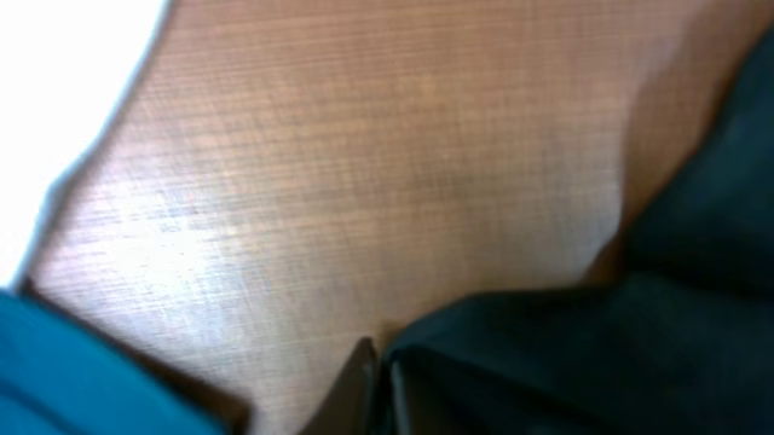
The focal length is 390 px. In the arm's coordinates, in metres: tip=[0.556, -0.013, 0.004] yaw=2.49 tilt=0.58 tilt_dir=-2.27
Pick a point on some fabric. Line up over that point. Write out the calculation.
Fabric: at (635, 357)
Spot straight below the gripper: (382, 345)
Gap right in the picture ≈ 0.074 m
Gap up in the picture ≈ -0.004 m
Picture right, in the arm's axes = (cos(yaw), sin(yaw)) = (cos(2.49), sin(2.49)) = (-0.795, 0.606)
Picture up, in the arm's axes = (-sin(yaw), cos(yaw)) = (-0.606, -0.795)
Move = gap right * picture right + gap up * picture up = 0.074 * (-0.795, 0.606) + (-0.004) * (-0.606, -0.795) = (-0.056, 0.048) m
New position = tip + move = (0.556, -0.013) + (-0.056, 0.048) = (0.500, 0.035) m
Length of the move = sqrt((-0.056)^2 + 0.048^2) = 0.074 m
Lined up to begin with (within 0.02 m)? 0.074 >= 0.02, so no
